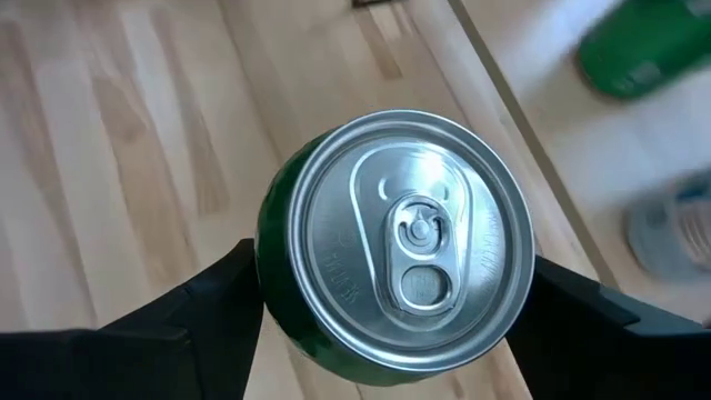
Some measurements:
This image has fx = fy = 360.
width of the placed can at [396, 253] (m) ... 0.063
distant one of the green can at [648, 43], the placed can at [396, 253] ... green can
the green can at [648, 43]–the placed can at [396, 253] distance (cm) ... 24.7
